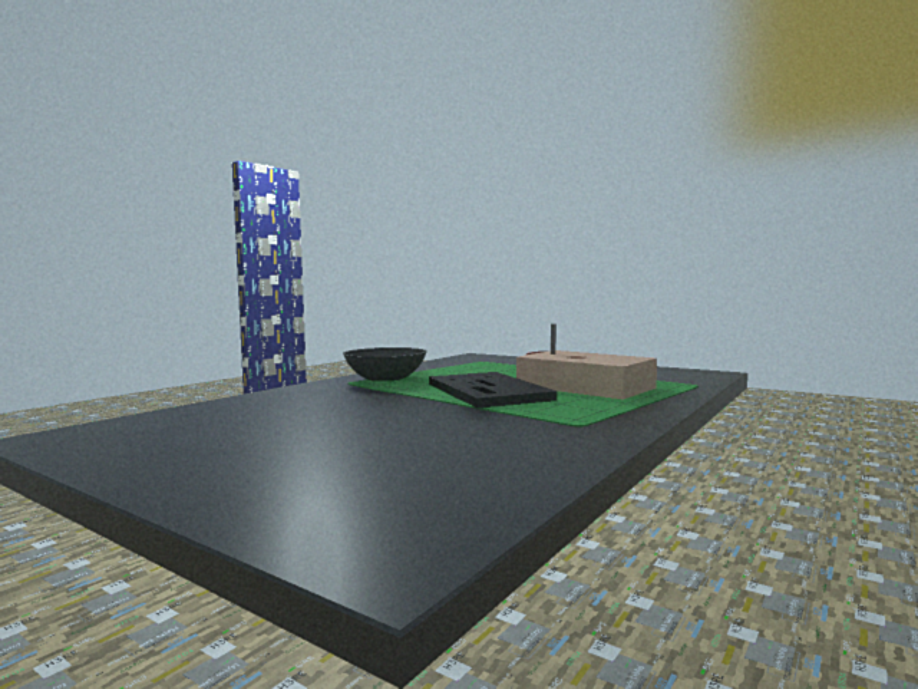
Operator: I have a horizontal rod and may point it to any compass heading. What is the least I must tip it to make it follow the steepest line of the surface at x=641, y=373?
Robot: 90 deg
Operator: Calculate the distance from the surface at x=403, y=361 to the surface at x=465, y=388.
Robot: 15 centimetres
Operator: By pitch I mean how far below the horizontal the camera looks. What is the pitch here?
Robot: 6 deg
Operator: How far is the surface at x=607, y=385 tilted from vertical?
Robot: 0 deg
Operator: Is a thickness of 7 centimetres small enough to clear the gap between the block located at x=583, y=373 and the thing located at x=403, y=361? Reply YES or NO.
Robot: YES
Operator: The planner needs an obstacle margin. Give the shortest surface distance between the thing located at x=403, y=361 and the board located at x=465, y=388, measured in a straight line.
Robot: 4 centimetres
